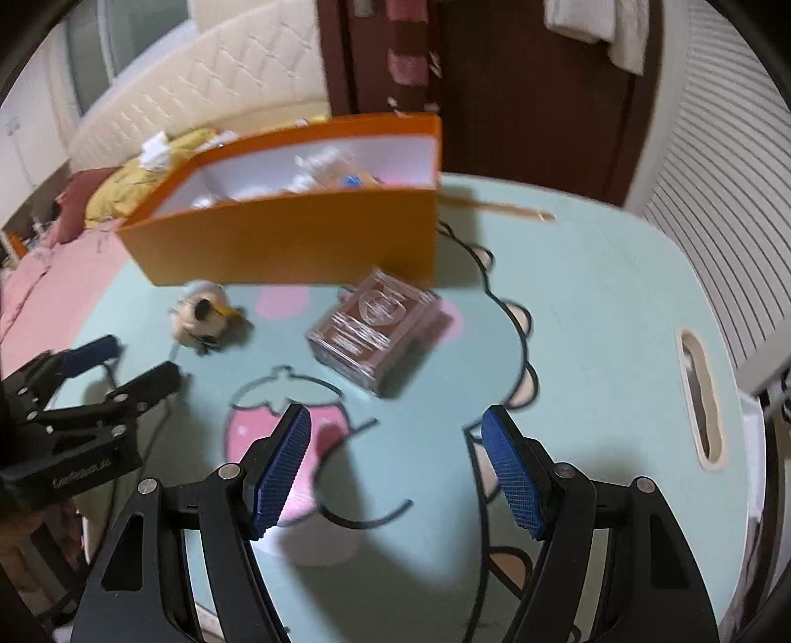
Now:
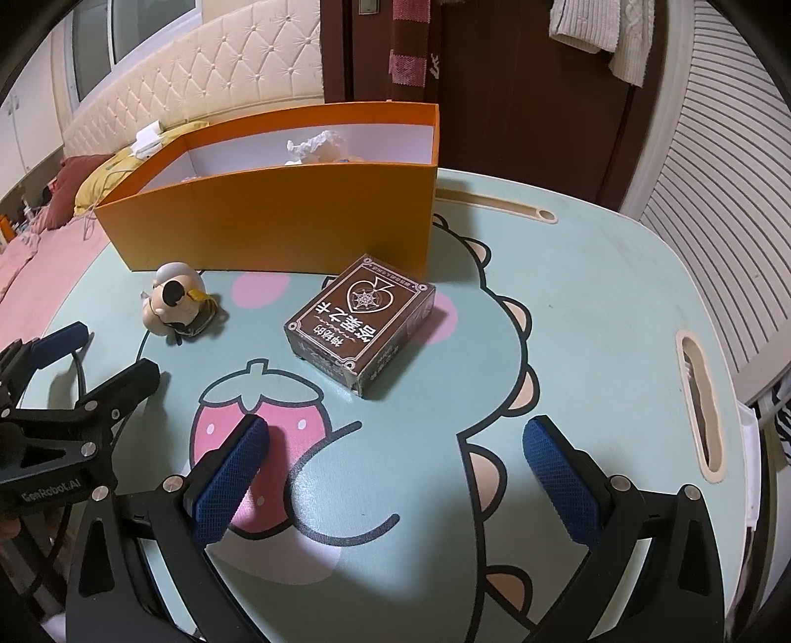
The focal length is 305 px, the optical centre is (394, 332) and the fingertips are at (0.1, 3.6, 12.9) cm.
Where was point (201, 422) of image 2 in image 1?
[233, 424]
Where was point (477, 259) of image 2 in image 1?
[481, 265]
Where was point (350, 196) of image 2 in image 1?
[360, 220]
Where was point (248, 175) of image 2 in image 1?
[266, 202]
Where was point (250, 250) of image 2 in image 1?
[270, 266]
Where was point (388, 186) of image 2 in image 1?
[394, 211]
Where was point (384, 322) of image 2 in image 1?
[395, 329]
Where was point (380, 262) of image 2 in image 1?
[390, 274]
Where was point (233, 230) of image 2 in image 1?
[253, 250]
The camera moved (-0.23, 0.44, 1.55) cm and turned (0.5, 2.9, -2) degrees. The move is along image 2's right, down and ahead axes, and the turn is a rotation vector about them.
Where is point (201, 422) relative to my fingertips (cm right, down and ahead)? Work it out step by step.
In image 1: (233, 424)
Lens distortion: too large to triangulate
Depth by eye ≈ 11.3 cm
Right of the camera ≈ -8.7 cm
Down from the camera ≈ 4.0 cm
From the fingertips = (right, down, depth) - fingertips = (-8.7, 4.0, 11.3) - (0.1, 3.6, 12.9) = (-8.8, 0.4, -1.6) cm
Is that point where the fingertips would close? no
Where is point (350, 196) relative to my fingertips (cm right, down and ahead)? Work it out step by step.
In image 1: (360, 220)
Lens distortion: too large to triangulate
Depth by eye ≈ 12.1 cm
Right of the camera ≈ -1.9 cm
Down from the camera ≈ -5.8 cm
From the fingertips = (right, down, depth) - fingertips = (-1.9, -5.8, 12.1) - (0.1, 3.6, 12.9) = (-2.0, -9.4, -0.8) cm
Is that point where the fingertips would close? no
